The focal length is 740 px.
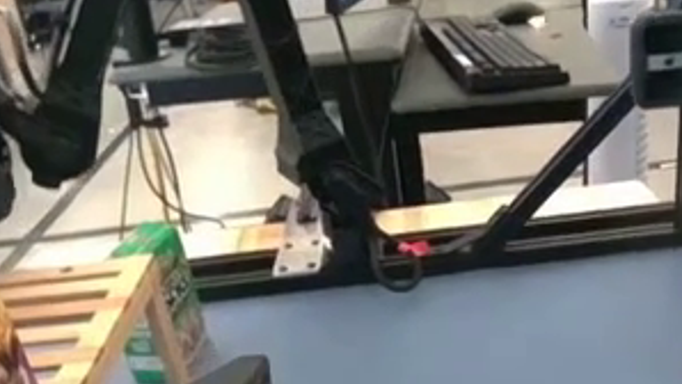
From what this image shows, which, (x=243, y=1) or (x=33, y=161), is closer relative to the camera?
(x=33, y=161)

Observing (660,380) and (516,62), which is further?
(516,62)

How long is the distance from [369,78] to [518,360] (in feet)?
2.12

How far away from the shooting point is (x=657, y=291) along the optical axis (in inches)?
26.51

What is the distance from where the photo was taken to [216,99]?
117.8 centimetres

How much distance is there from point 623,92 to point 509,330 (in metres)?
0.25

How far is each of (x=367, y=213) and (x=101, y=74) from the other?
279 mm

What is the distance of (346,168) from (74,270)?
29.9cm

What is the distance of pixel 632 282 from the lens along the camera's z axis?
69.7 centimetres

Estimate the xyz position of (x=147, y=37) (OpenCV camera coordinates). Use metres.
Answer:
(-0.310, -0.248, 1.275)

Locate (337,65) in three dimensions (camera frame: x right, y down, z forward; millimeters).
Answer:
(-1, -189, 1147)

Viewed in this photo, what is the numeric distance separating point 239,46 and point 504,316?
0.70 m

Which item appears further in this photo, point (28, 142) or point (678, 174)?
point (678, 174)

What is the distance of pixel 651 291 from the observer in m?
0.68

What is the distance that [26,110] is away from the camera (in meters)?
0.59

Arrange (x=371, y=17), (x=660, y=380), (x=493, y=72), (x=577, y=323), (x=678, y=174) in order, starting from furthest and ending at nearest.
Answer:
(x=371, y=17) → (x=493, y=72) → (x=678, y=174) → (x=577, y=323) → (x=660, y=380)

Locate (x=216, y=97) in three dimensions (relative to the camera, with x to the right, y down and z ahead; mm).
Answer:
(-186, -142, 1176)

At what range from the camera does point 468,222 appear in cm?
84.7

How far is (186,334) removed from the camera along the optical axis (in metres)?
0.68

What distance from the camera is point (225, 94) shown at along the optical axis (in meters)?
1.17

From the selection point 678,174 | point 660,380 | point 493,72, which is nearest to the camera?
point 660,380

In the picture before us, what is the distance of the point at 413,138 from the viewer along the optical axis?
1.20 metres

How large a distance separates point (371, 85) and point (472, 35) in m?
0.29
